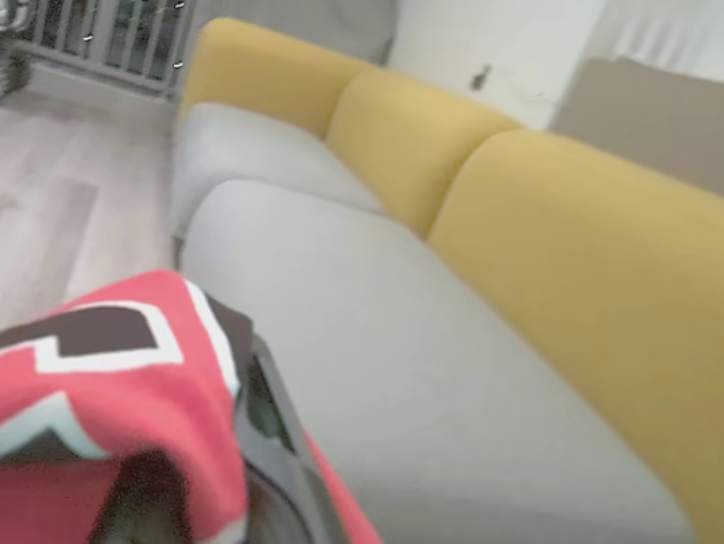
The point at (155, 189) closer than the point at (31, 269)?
No
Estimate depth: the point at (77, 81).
Around 3.47 m
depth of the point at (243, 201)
Around 1.48 m
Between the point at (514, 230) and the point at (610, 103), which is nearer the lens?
The point at (514, 230)
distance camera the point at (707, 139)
Around 1.51 m
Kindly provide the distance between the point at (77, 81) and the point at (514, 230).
Around 2.85 m
